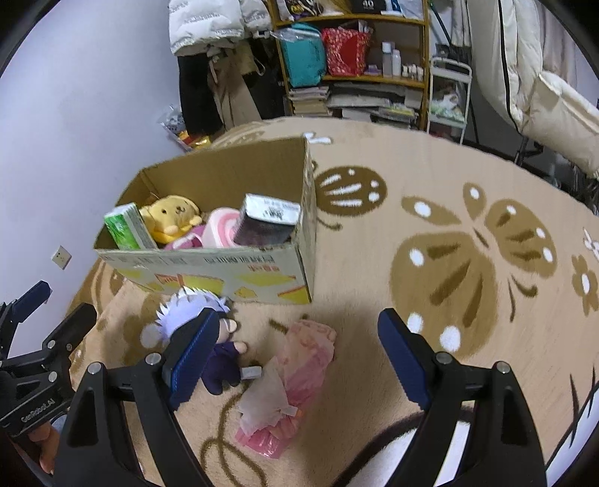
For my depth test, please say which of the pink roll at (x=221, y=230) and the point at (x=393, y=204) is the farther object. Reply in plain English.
The point at (x=393, y=204).
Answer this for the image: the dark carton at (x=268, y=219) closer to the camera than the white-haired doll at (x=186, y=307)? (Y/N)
Y.
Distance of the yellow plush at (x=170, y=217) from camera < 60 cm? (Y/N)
Y.
